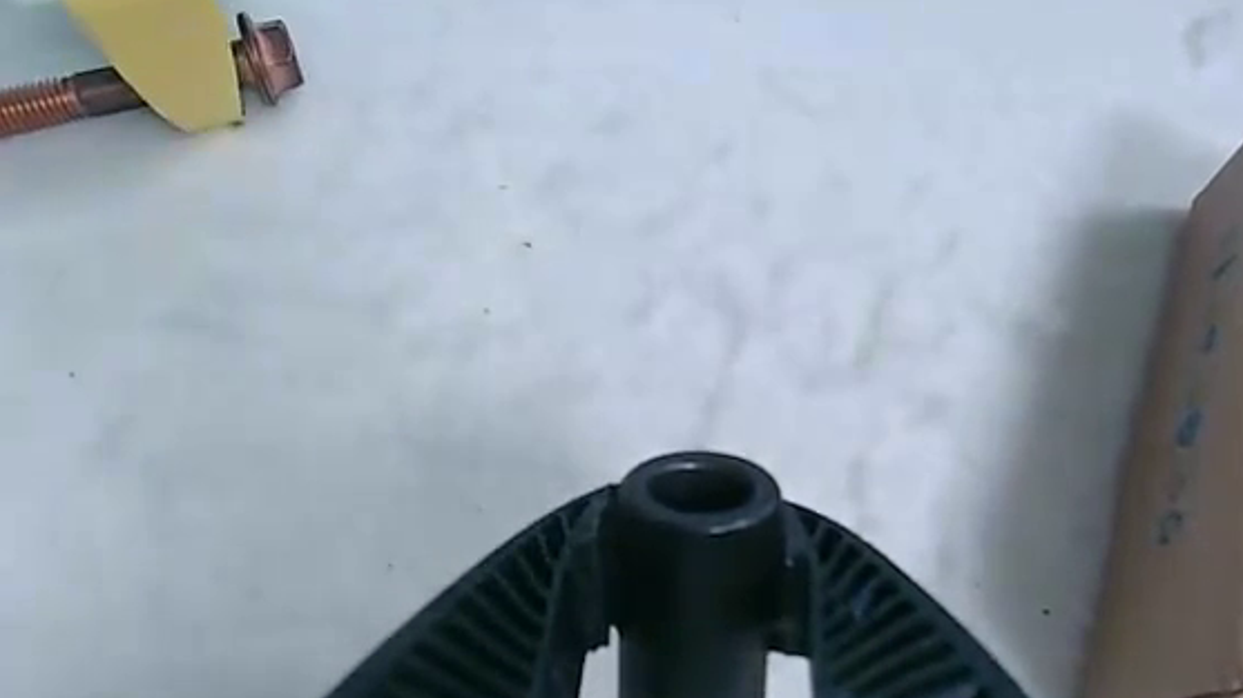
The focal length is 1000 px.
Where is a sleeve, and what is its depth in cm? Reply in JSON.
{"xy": [692, 616], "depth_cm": 12.0}
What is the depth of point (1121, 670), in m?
0.18
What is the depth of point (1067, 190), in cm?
27.1
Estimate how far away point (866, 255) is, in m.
0.25
